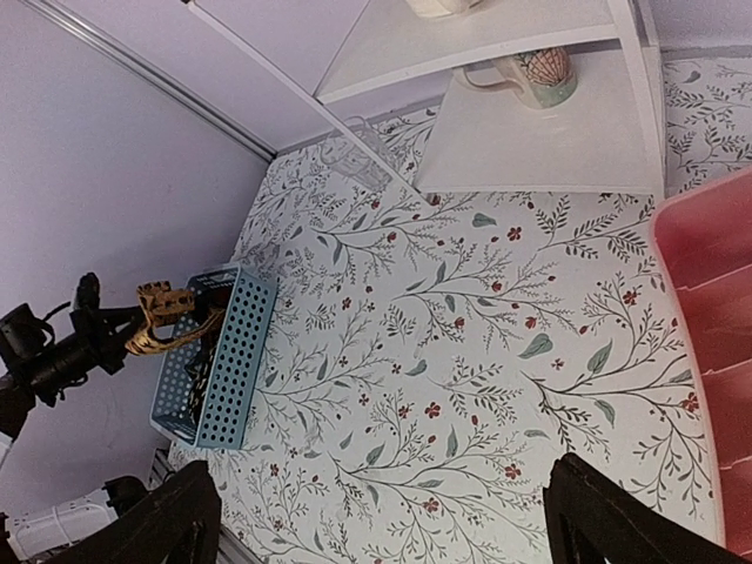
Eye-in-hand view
How far ahead along the tool axis is the pink divided tray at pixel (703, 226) from the TCP, in cm? Return JSON.
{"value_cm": 17}
Work out how far the fabric at pixel (461, 340) is from the camera's viewpoint. Give it in cm. Return JSON.
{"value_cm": 40}
In order to align with the pink divided tray, should the arm translate left or right? Return JSON.
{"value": "right"}
Which direction and how far sideways to align the fingertips with the fabric at pixel (461, 340), in cm? Return JSON. Count right as positive.
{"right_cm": 8}
Quick one: in the hand's frame, is the pink divided tray up or down from the tool line, and how far, in cm? Return JSON. Positive means down.
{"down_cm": -2}
